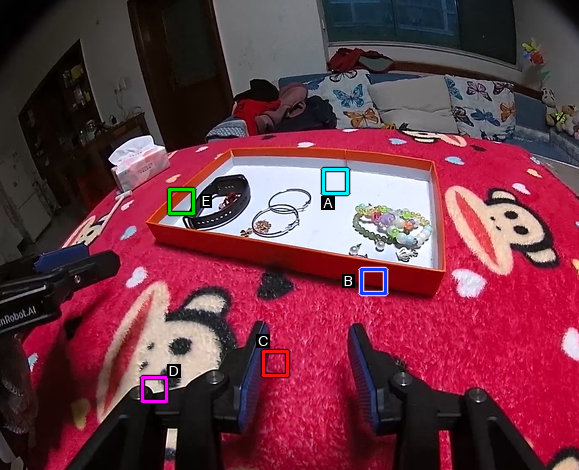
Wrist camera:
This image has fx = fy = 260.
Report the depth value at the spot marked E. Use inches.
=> 12.4 in
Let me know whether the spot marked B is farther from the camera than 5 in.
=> Yes
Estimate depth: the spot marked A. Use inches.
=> 12.6 in
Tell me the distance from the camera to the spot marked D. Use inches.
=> 5.7 in
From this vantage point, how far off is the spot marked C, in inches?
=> 6.0 in
